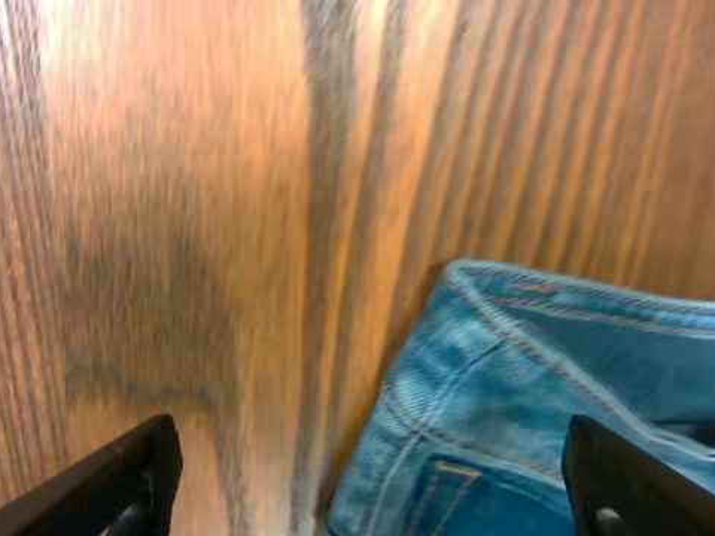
[request] If I'm looking through this camera, how far away is the spot at pixel (192, 334), in millimeters?
[reply] 124 mm
[request] Length of the straight line joining the spot at pixel (192, 334) and the spot at pixel (103, 399), in millimeters?
[reply] 29 mm
[request] Looking at this photo, what's the depth of the spot at pixel (103, 399), in millimeters?
[reply] 126 mm
[request] Any idea how far the spot at pixel (319, 146) is from the spot at pixel (248, 182), in millimeters?
[reply] 19 mm
[request] If I'm looking through this camera, how far away is the spot at pixel (248, 182), in millimeters?
[reply] 116 mm
[request] What depth does the camera see the spot at pixel (431, 137) at, in millimeters?
[reply] 118 mm
[request] Depth to the spot at pixel (352, 110), please. (Unit: millimeters)
[reply] 115 mm
